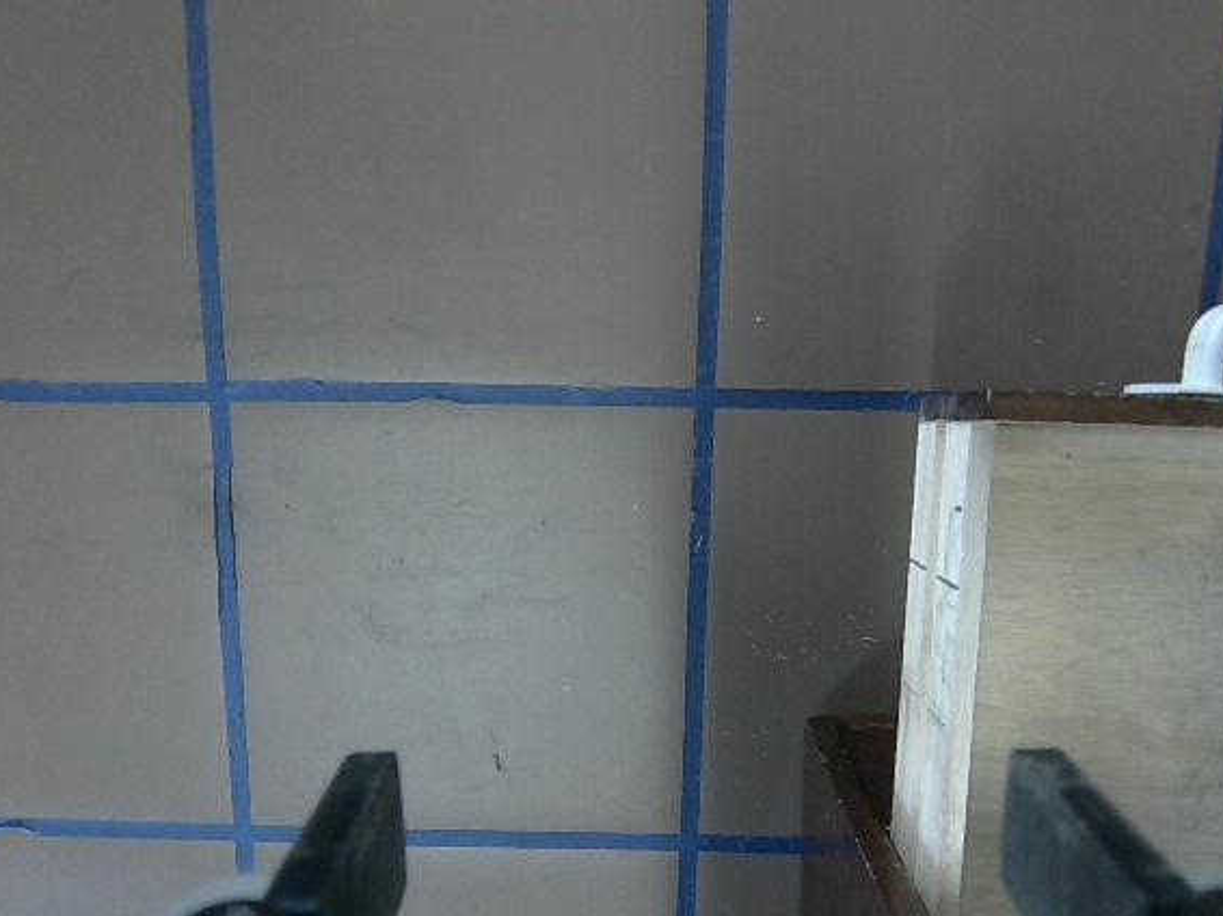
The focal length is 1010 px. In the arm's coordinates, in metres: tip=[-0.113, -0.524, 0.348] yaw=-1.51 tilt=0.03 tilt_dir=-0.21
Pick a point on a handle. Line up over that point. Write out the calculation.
Handle: at (1206, 351)
Going straight down, the gripper lands at: (665, 469)
Error right in the image: about 0.227 m
Error up in the image: about 0.055 m
Image right, in the arm's axes = (cos(yaw), sin(yaw)) = (cos(-1.51), sin(-1.51)) = (0.061, -0.998)
Image up, in the arm's axes = (-sin(yaw), cos(yaw)) = (0.998, 0.061)
Move = error right * image right + error up * image up = 0.227 * (0.061, -0.998) + 0.055 * (0.998, 0.061) = (0.069, -0.223) m
New position = tip + move = (-0.113, -0.524) + (0.069, -0.223) = (-0.044, -0.747) m
Distance to move = sqrt(0.069^2 + (-0.223)^2) = 0.233 m
Lined up before moving (within 0.02 m)? 0.233 >= 0.02, so no
